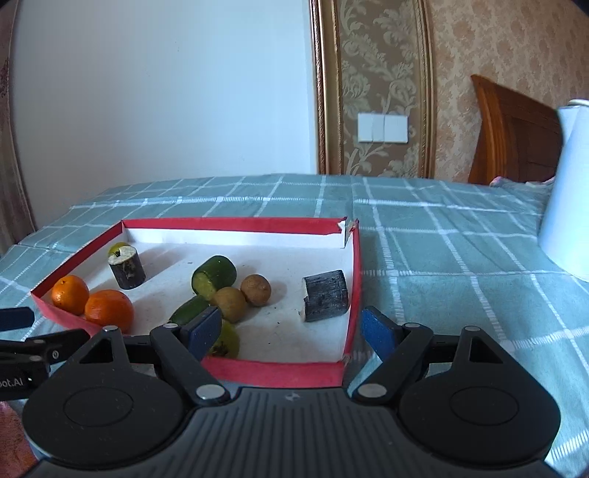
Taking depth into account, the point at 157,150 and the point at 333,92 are 58.4 centimetres apart.
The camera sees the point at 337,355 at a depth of 17.5 centimetres.
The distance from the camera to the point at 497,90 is 70.5 centimetres.
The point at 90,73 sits 62.2 centimetres from the camera.
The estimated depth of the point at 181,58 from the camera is 66.4 centimetres.
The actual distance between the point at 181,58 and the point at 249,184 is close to 54.3 centimetres.
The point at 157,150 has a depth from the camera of 79.5 centimetres.
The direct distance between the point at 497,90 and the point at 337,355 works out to 114.0 centimetres.
